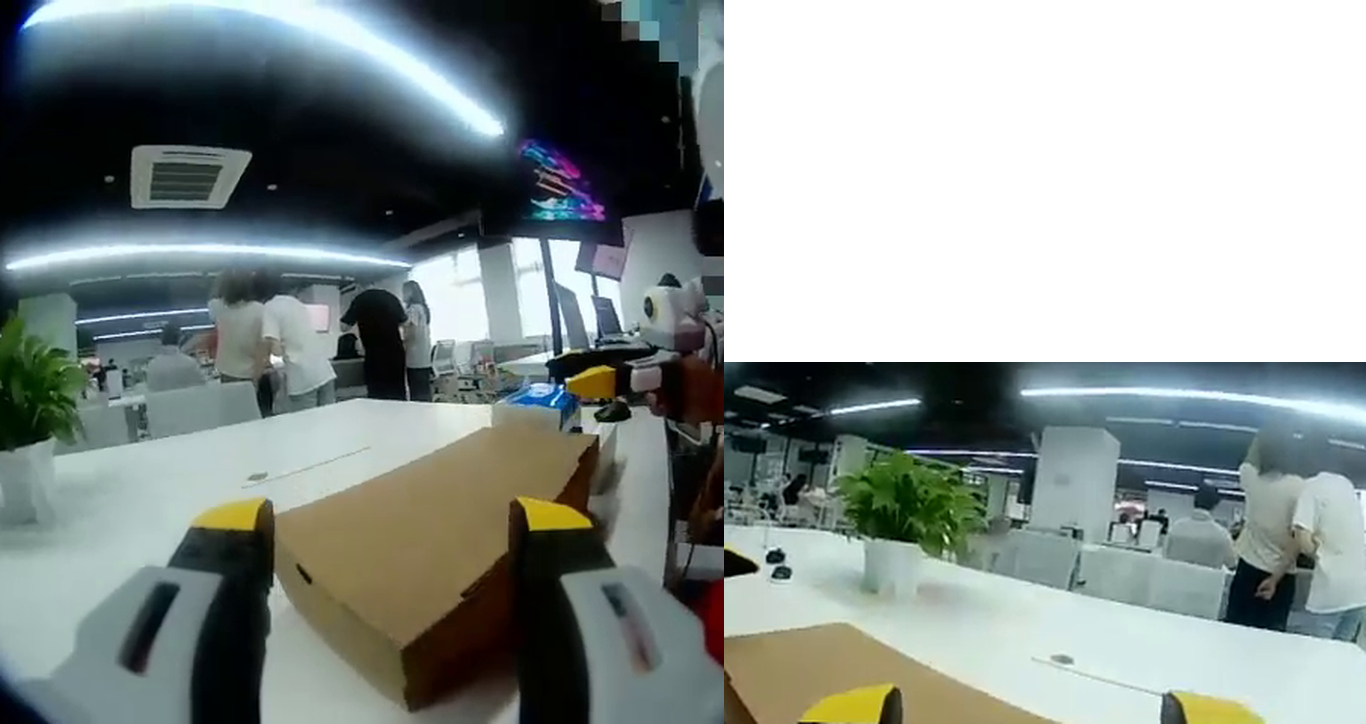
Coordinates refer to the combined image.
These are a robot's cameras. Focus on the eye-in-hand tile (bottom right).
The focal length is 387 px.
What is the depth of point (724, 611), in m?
0.48
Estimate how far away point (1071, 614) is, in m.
0.92
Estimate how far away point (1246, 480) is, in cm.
174.2
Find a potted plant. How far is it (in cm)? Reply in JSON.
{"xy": [906, 508], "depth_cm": 79.9}
